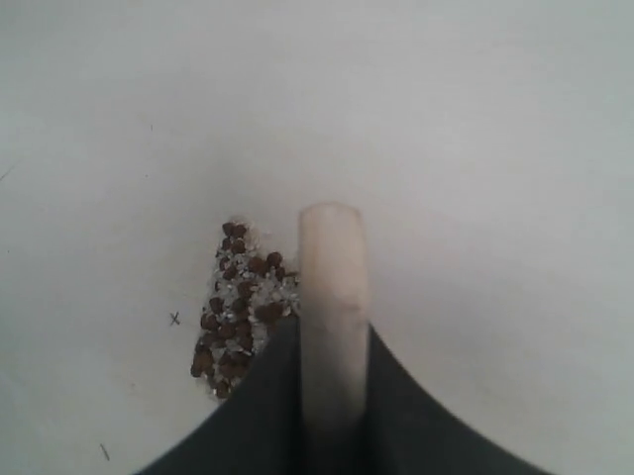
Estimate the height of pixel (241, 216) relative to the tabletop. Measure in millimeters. 0 millimeters
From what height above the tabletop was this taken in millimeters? 167 millimeters
